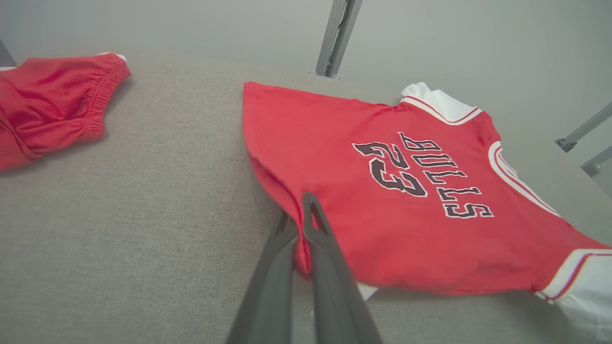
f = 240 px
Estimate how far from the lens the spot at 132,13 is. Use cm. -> about 57.9 cm
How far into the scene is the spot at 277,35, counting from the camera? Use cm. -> about 63.1 cm
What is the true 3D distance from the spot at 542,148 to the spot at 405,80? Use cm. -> about 40.1 cm
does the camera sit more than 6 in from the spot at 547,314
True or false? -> true
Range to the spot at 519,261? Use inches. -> about 8.2 in
